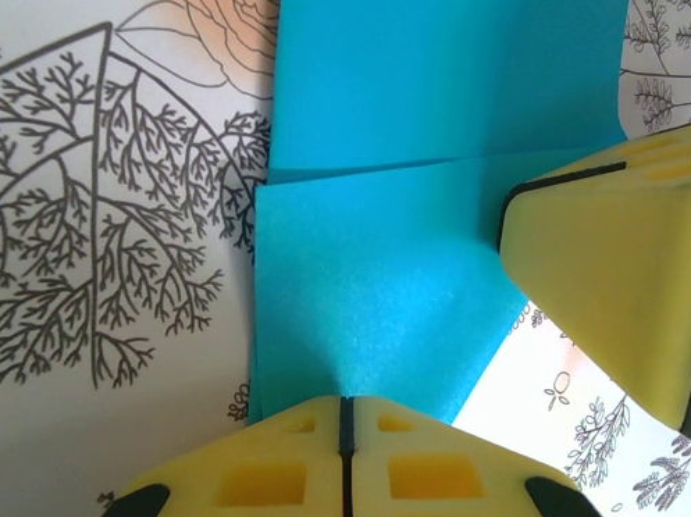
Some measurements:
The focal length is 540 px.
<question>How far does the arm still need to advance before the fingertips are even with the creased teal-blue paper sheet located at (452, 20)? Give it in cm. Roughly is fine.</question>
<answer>4 cm</answer>
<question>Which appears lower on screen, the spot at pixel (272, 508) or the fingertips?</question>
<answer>the spot at pixel (272, 508)</answer>
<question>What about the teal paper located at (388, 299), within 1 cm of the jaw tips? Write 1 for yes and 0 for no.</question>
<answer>0</answer>
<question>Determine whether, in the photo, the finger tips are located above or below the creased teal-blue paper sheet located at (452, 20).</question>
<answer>below</answer>
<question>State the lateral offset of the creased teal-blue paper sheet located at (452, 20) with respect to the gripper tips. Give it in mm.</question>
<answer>19 mm to the right</answer>
